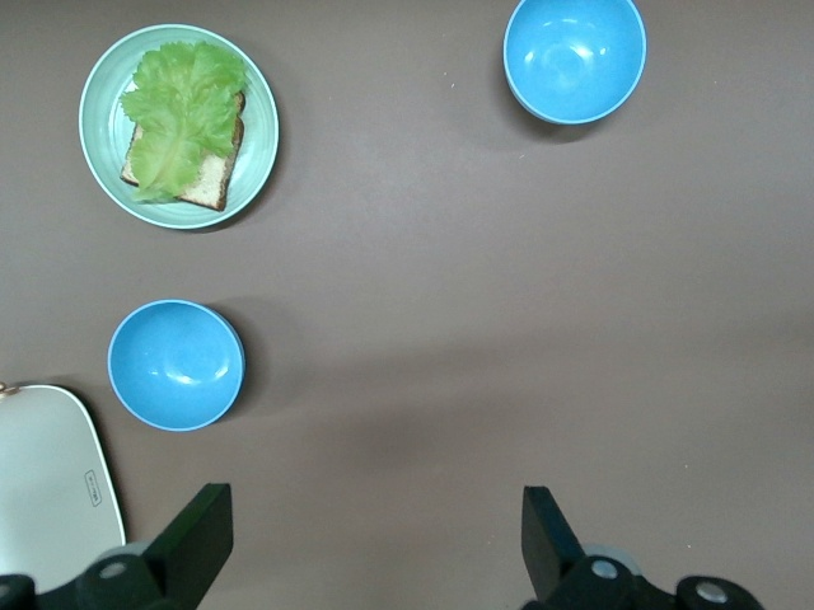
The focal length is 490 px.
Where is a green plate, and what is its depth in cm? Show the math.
Location: (106, 130)
Edges: (79, 126), (277, 126)
Span in pixels = 277 - 79 = 198 px
Real span: about 19.5 cm
Distance from the camera = focal length * real span / span in pixels = 490 * 19.5 / 198 = 48.3 cm
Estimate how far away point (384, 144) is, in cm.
51.2
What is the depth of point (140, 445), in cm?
55.1
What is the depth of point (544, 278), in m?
0.530
